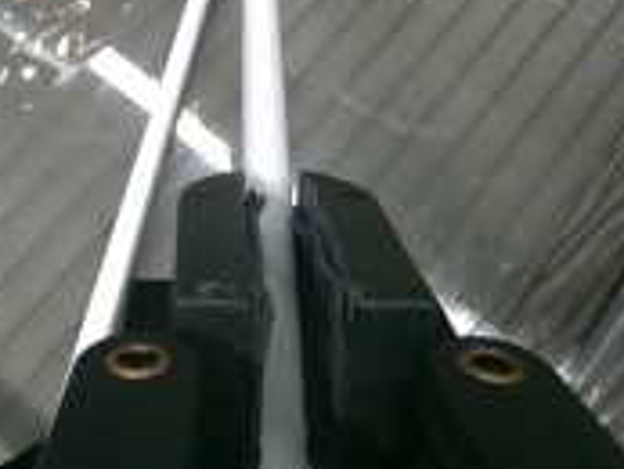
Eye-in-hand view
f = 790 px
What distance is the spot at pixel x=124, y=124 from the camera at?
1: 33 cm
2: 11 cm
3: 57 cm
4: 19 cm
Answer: 4
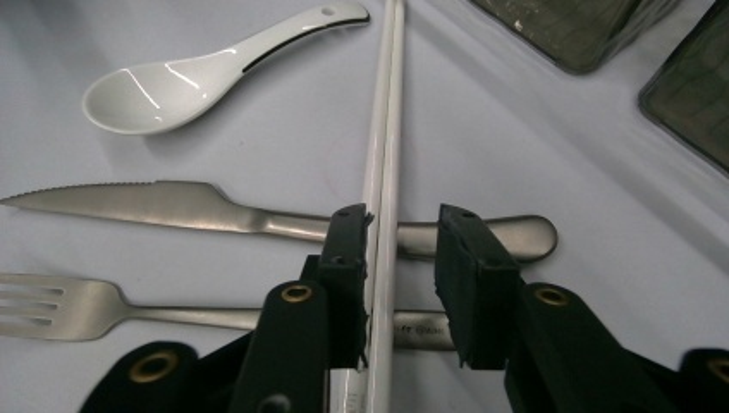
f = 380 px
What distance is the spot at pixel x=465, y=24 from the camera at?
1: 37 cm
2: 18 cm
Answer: 2
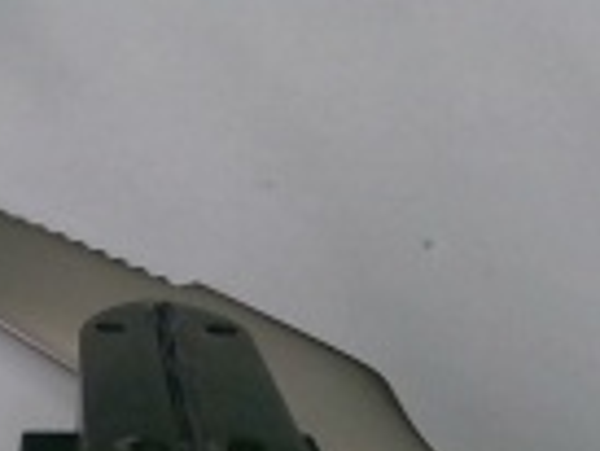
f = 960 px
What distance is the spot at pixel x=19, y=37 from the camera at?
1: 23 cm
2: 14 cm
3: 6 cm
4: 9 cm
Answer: 2
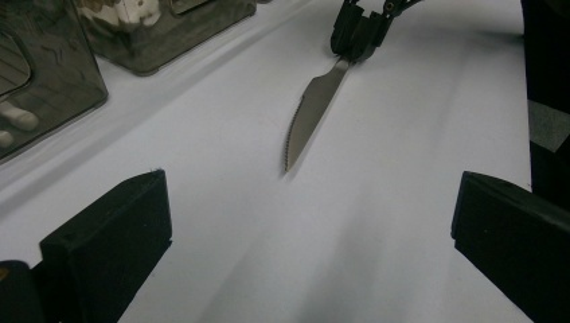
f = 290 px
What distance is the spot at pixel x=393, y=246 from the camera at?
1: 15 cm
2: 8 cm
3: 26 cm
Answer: 1
